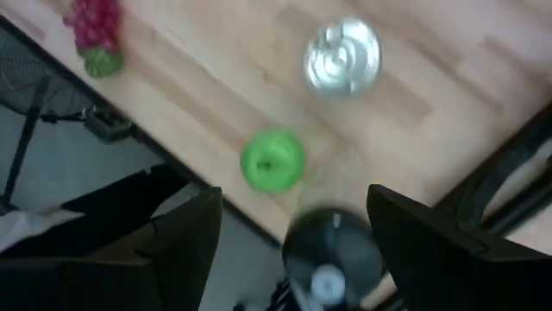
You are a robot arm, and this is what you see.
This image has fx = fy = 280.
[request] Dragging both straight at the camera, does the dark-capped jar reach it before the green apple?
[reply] yes
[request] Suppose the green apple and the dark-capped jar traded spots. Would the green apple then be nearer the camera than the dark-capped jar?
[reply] yes
